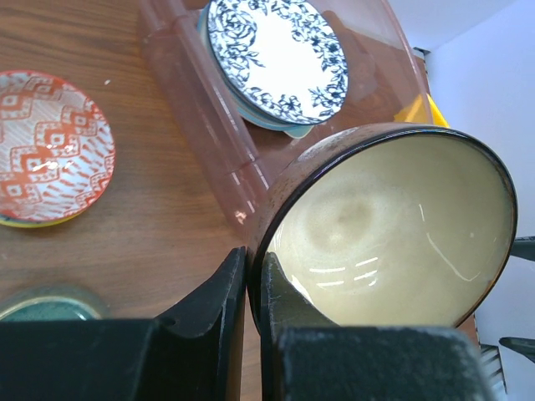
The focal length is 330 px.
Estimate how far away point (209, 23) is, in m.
0.38
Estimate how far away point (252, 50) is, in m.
0.42
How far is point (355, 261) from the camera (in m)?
0.20
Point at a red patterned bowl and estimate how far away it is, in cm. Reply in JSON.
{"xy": [56, 141], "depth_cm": 30.3}
